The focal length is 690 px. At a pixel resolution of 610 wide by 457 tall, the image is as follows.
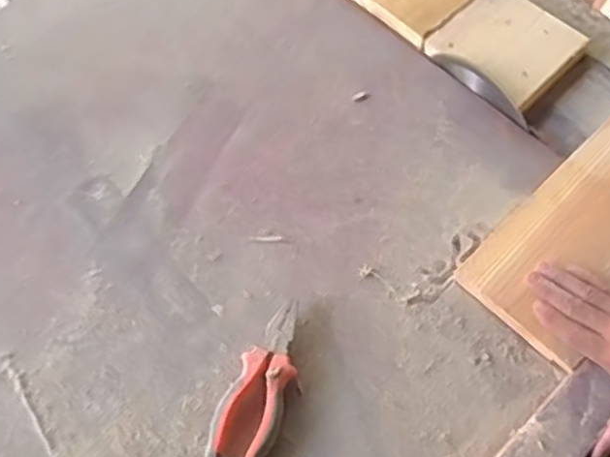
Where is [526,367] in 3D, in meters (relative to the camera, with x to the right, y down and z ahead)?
(0.209, 0.131, 0.634)

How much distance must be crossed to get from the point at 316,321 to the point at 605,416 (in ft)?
0.909

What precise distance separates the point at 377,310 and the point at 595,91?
0.371m

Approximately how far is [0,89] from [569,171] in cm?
65.2

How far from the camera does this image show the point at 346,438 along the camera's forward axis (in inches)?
24.36

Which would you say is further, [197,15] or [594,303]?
[197,15]

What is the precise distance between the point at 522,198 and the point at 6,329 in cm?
53.2

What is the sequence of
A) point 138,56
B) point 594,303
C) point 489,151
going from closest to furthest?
1. point 594,303
2. point 489,151
3. point 138,56

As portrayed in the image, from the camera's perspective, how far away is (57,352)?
69.0 centimetres

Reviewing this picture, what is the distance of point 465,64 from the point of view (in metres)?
0.782

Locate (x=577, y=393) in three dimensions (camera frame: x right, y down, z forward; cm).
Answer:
(24.3, 14.7, 59.3)

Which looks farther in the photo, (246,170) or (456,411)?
(246,170)

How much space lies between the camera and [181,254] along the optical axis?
2.365ft

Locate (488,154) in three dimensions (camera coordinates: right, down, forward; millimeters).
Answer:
(202, -82, 745)

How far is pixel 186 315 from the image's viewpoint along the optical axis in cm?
69.1

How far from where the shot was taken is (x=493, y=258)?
667mm

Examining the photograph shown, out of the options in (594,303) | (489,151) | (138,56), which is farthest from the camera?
(138,56)

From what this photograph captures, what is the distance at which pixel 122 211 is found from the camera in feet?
2.467

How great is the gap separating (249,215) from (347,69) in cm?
21.9

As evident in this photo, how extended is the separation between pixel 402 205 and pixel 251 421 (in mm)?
266

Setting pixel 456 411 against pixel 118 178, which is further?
pixel 118 178

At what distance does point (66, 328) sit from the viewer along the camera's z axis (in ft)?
2.297

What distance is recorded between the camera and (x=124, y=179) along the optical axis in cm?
77.1
